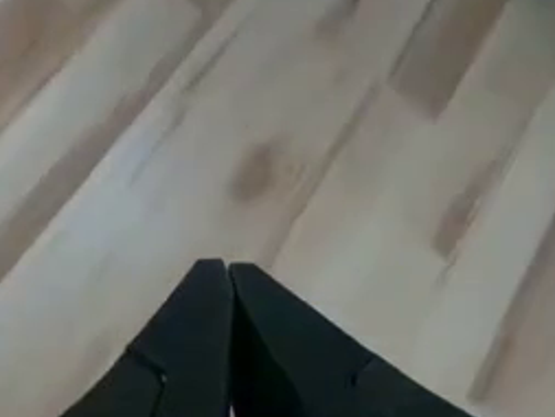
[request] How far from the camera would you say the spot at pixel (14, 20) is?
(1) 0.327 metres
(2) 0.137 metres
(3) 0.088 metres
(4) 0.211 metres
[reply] (1) 0.327 metres
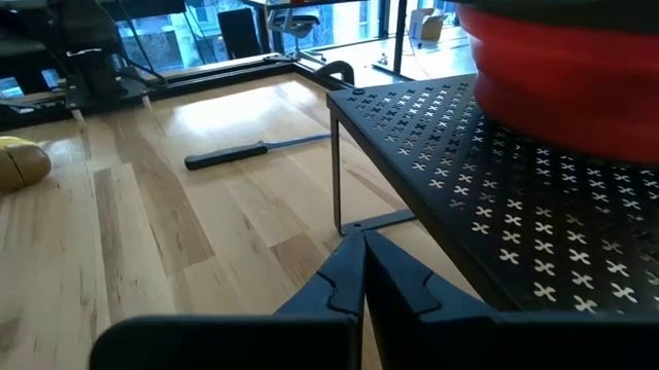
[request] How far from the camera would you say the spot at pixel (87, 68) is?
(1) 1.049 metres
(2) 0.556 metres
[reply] (2) 0.556 metres
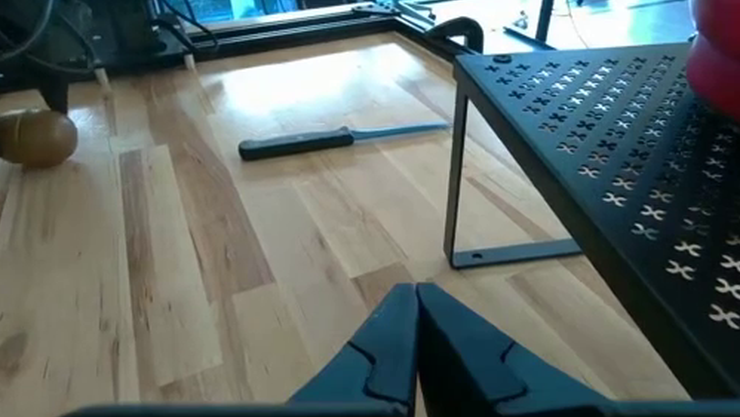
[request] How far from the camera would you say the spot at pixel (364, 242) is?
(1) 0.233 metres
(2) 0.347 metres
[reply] (2) 0.347 metres
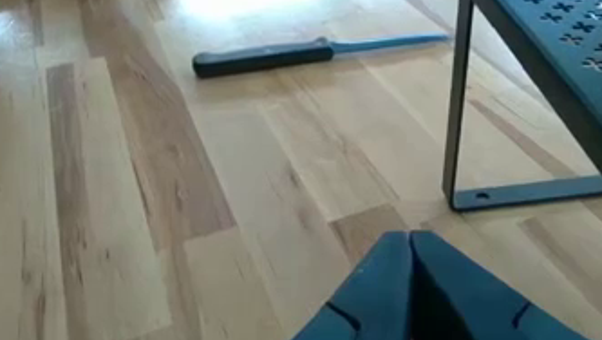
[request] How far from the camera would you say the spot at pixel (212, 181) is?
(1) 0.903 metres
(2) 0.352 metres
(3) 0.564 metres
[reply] (2) 0.352 metres
